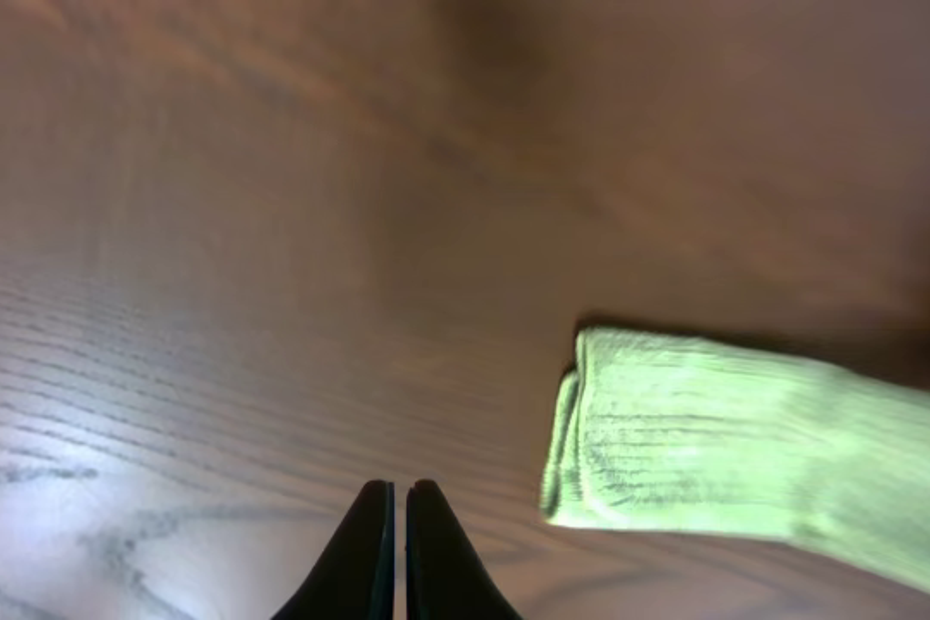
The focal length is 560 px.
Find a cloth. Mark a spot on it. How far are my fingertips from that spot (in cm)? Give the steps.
Where the fingertips would meet: at (391, 509), depth ≈ 9.5 cm
Cloth: at (724, 440), depth ≈ 33.3 cm
Ahead = object depth − fingertip depth = 33.3 − 9.5 = 23.8 cm
Right of the fingertips ≈ 19.7 cm
Down from the fingertips ≈ 4.4 cm
Total distance = √(ahead² + right² + down²) = √(23.8² + 19.7² + 4.4²) = 31.2 cm
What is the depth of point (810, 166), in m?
0.339
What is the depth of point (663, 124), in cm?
31.2
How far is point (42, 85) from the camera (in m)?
0.236
